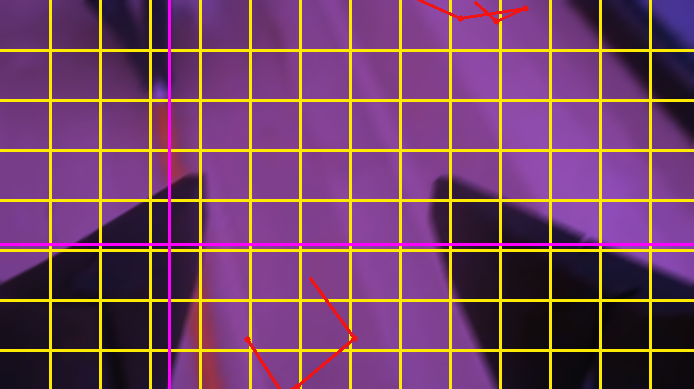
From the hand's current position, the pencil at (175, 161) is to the left.
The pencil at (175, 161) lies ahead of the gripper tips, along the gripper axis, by 4.6 in.
